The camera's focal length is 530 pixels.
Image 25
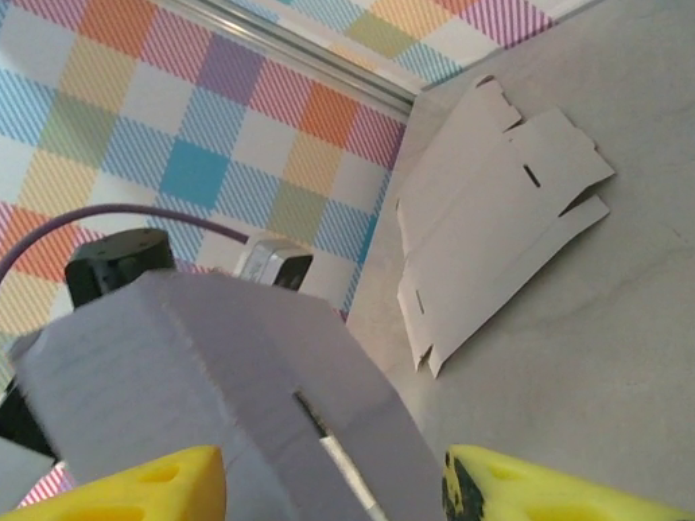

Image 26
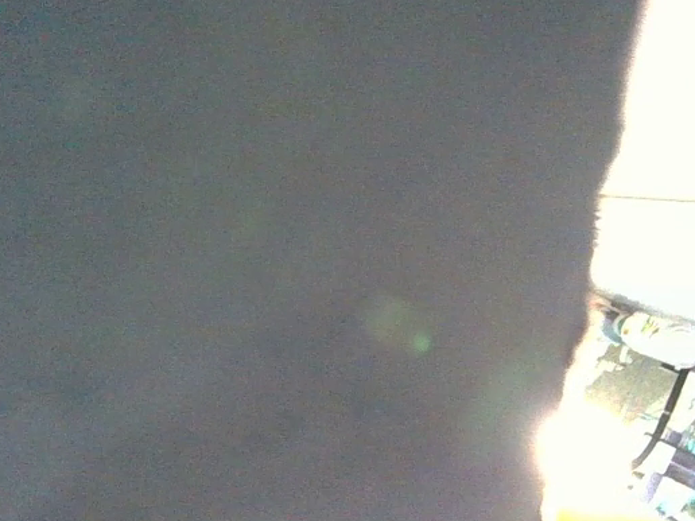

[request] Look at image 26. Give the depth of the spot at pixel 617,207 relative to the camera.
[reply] 32.6 centimeters.
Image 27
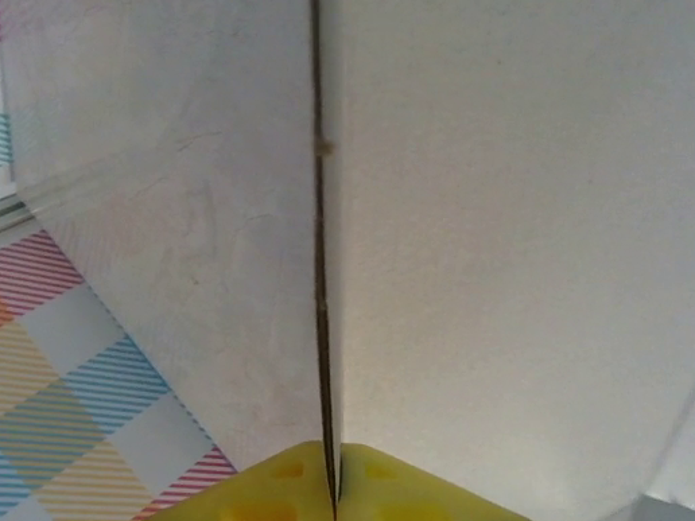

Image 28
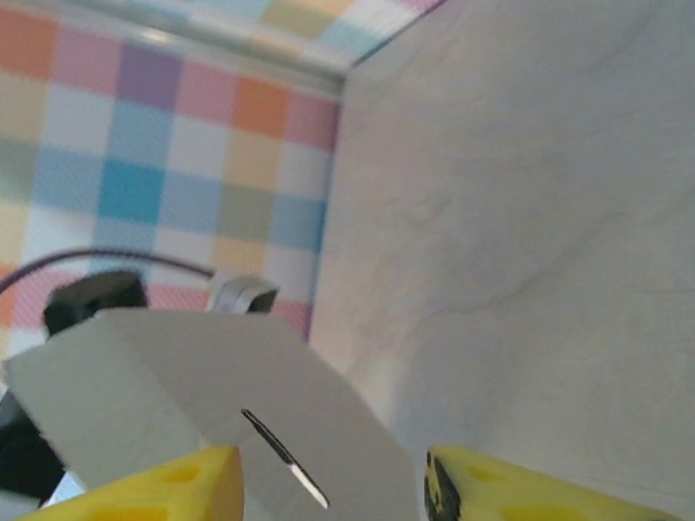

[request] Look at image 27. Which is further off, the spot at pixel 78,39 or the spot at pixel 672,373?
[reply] The spot at pixel 78,39.
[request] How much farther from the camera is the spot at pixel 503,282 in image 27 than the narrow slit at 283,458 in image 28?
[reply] 6.7 centimeters.
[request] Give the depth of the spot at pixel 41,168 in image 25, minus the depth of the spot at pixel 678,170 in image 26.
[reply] 50.5 centimeters.
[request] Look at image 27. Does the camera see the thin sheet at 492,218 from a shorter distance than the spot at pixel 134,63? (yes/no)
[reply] Yes.
